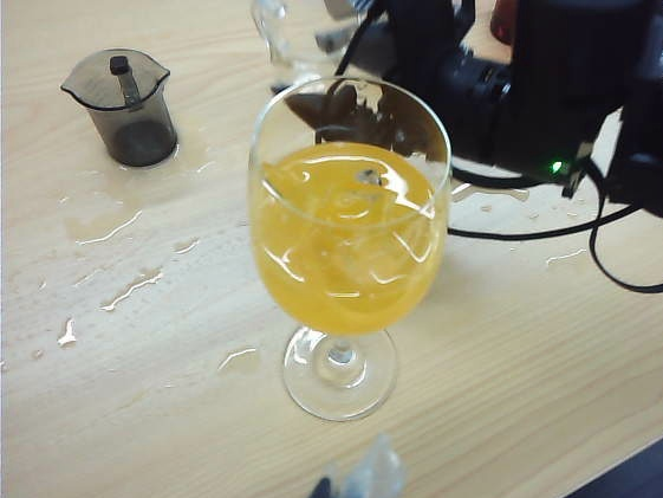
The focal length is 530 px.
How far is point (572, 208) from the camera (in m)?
0.423
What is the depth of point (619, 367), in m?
0.361
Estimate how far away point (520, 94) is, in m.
0.249
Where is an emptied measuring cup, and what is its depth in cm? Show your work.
Location: (119, 83)
Edges: (97, 128), (168, 76)
Span in pixels = √((168 − 97)² + (128 − 76)²) = 88 px
True span ≈ 6.1 cm
Distance = focal length × true span / span in pixels = 530 × 6.1 / 88 = 36.7 cm
